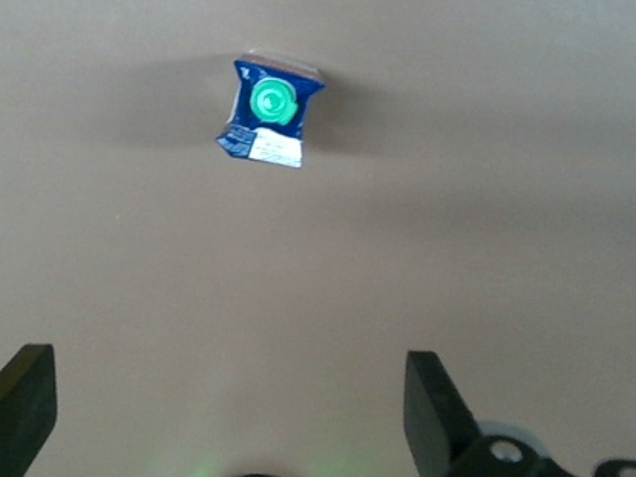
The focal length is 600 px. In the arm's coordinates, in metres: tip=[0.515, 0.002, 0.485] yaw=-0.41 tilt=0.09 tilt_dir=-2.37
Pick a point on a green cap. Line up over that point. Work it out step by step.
Green cap: at (275, 97)
Going straight down, the gripper lands at: (273, 139)
Offset right in the image: about 0.007 m
Offset up in the image: about 0.059 m
Image right, in the arm's axes = (cos(yaw), sin(yaw)) = (cos(-0.41), sin(-0.41)) = (0.917, -0.399)
Image up, in the arm's axes = (-sin(yaw), cos(yaw)) = (0.399, 0.917)
Move = offset right * image right + offset up * image up = 0.007 * (0.917, -0.399) + 0.059 * (0.399, 0.917) = (0.030, 0.051) m
Target = tip + move = (0.515, 0.002) + (0.030, 0.051) = (0.545, 0.053) m
Length of the move = sqrt(0.030^2 + 0.051^2) = 0.059 m
Lined up to begin with (within 0.02 m)? 0.059 >= 0.02, so no
